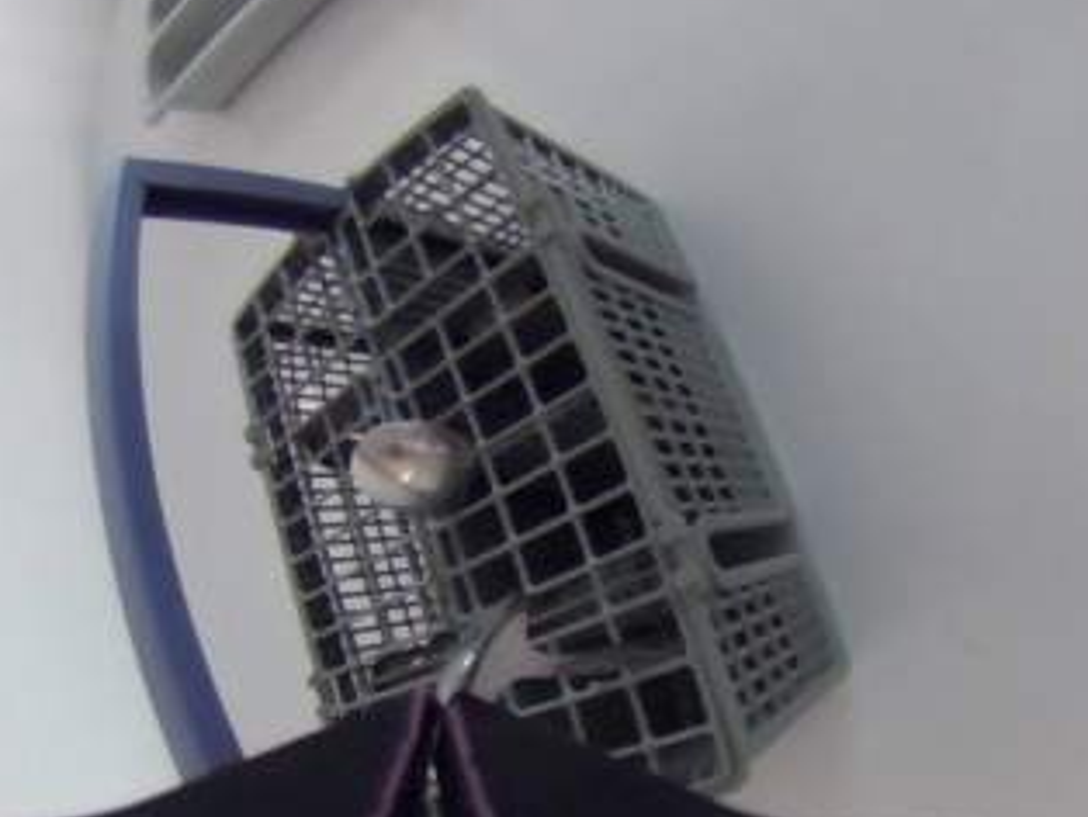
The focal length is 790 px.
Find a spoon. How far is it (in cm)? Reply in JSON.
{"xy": [407, 465], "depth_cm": 21.3}
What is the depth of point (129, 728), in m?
0.597
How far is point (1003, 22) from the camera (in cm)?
19.2
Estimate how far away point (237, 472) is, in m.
0.525
